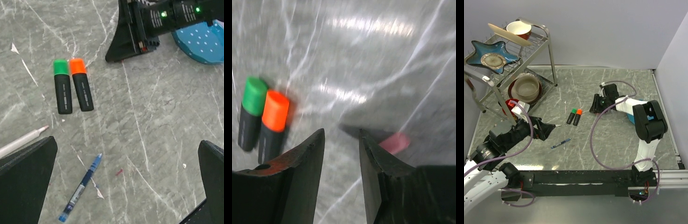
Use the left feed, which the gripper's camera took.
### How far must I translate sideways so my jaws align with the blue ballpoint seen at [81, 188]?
Left: 3 inches

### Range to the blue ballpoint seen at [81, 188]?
15 inches

